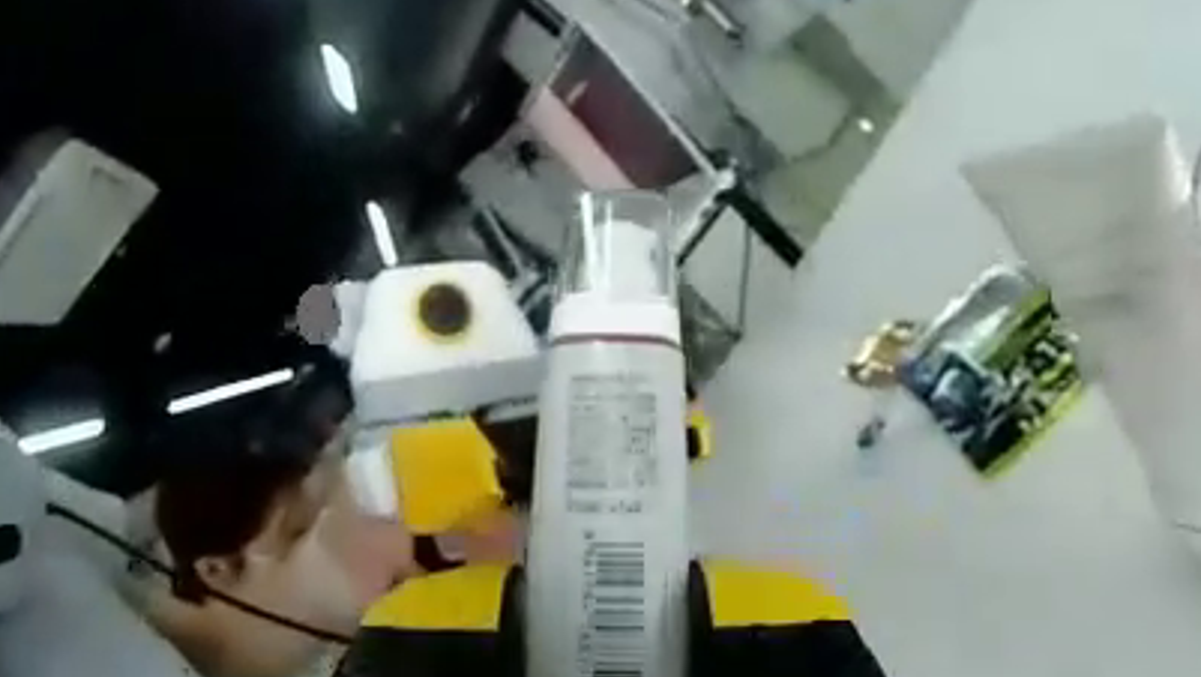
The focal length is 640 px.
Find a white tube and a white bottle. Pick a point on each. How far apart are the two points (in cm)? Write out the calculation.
White tube: pixel (1130, 316), depth: about 11.8 cm
White bottle: pixel (612, 495), depth: about 10.6 cm
Gap across the image: about 13.1 cm
Depth gap = 11.8 - 10.6 = 1.2 cm
Distance = sqrt(gap across the image^2 + depth gap^2) = sqrt(13.1^2 + 1.2^2) = 13.2 cm
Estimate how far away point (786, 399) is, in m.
0.518
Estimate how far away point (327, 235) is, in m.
4.215
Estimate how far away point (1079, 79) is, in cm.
45.3
